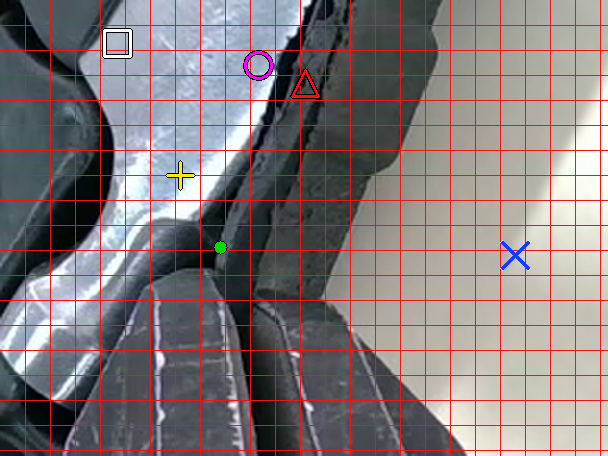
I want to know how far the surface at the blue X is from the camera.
121 millimetres
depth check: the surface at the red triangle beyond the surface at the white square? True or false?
false
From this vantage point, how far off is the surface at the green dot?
108 millimetres
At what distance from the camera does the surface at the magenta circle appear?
108 millimetres
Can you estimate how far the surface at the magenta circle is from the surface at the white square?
28 millimetres
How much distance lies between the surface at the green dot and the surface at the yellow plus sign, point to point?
13 millimetres
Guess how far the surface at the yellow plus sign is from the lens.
115 millimetres
